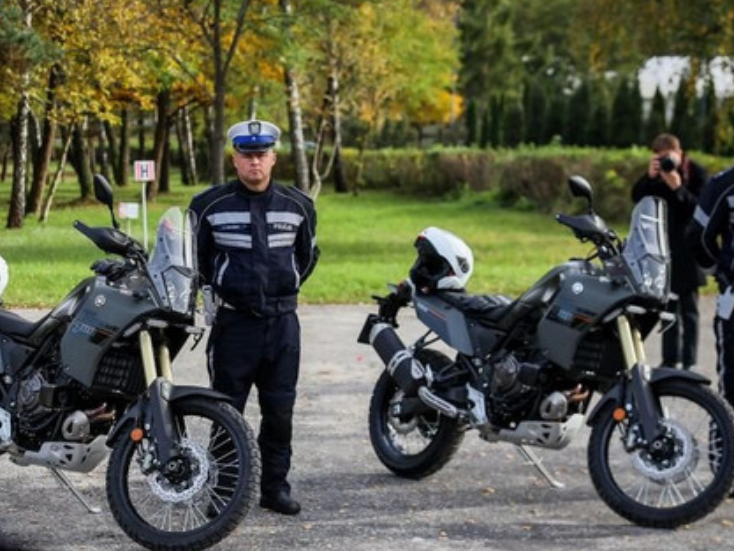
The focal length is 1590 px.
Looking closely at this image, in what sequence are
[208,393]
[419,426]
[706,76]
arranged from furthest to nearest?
[706,76]
[419,426]
[208,393]

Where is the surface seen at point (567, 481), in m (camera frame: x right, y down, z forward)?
(1.06, 1.09, 8.46)

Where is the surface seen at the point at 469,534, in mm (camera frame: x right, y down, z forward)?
(464, 1177, 7253)

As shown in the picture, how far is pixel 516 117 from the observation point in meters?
57.6

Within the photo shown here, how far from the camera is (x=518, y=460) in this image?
8.97 m

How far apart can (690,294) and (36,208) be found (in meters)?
23.5

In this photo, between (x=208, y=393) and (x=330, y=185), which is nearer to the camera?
(x=208, y=393)

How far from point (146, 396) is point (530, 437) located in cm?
212

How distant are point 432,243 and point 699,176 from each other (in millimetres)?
4171

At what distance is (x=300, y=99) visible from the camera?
45.5 metres

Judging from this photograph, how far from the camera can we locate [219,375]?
26.4 ft

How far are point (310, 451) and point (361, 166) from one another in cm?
4162

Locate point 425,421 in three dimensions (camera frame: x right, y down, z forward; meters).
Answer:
(0.31, 0.78, 8.50)

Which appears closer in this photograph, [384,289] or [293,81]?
[384,289]

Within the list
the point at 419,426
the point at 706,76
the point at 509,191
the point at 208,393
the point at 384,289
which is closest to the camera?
the point at 208,393

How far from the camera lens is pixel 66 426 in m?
7.20

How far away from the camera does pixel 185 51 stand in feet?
110

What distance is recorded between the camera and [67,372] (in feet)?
23.6

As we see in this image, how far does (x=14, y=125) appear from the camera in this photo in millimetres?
32909

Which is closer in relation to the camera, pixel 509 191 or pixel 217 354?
pixel 217 354

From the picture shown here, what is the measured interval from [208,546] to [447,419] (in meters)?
1.99

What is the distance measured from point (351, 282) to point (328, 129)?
36.7 meters

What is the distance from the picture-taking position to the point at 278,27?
89.0ft
